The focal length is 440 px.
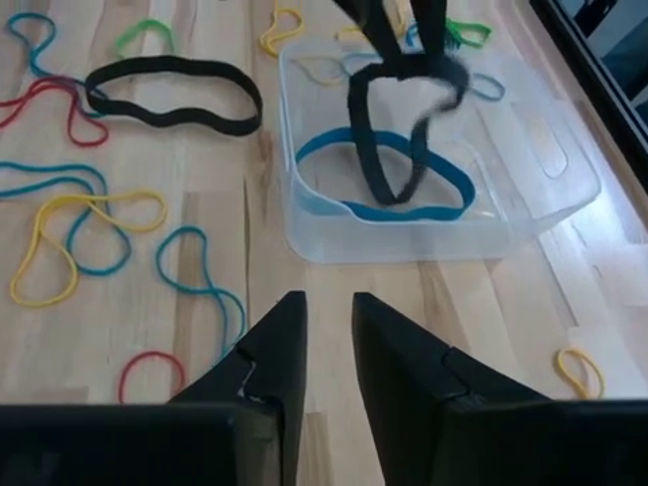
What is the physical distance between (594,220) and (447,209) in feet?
0.459

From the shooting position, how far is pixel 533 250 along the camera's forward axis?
0.350m

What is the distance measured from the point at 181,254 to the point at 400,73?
0.173 meters

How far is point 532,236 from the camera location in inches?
13.61

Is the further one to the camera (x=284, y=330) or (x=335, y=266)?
(x=335, y=266)

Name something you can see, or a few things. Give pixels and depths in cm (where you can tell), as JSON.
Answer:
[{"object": "bin", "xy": [543, 162], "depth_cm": 40.7}, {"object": "black rubber band", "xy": [398, 135]}, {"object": "blue band", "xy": [332, 153]}]

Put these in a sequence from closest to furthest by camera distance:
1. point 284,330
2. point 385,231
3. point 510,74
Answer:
point 284,330 < point 385,231 < point 510,74

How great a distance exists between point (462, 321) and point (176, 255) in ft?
0.645

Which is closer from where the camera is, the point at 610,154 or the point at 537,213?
the point at 537,213

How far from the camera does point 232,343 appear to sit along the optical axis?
260mm

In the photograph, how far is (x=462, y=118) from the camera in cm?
41.8

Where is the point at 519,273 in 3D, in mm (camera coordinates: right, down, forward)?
(144, 23, 335)

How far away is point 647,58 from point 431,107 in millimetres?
1609

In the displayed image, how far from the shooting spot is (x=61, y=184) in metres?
0.291

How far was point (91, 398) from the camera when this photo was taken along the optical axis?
0.748 feet

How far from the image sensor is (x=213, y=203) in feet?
1.017

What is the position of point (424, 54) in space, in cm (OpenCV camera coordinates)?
(5.3, -10.0, 23.5)

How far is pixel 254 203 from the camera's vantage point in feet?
1.041
